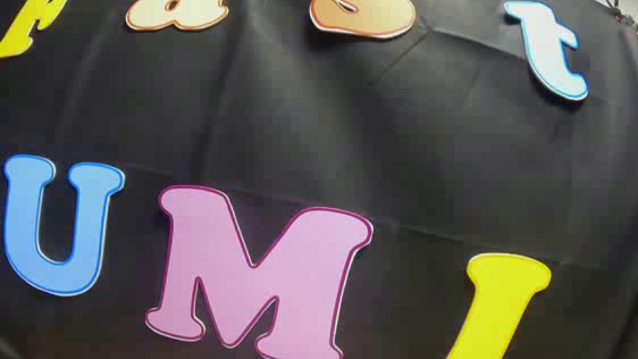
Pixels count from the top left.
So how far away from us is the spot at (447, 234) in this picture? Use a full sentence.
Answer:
Along the camera's viewing axis, the spot at (447, 234) is 49.1cm out.
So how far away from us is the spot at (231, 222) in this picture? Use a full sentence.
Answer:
Along the camera's viewing axis, the spot at (231, 222) is 49.5cm out.
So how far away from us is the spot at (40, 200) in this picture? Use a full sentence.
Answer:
Along the camera's viewing axis, the spot at (40, 200) is 50.4cm out.
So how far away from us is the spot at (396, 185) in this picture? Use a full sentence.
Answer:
Along the camera's viewing axis, the spot at (396, 185) is 50.5cm out.
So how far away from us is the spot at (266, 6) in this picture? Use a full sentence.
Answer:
Along the camera's viewing axis, the spot at (266, 6) is 55.8cm out.
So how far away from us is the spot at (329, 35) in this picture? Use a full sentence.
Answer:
Along the camera's viewing axis, the spot at (329, 35) is 53.7cm out.
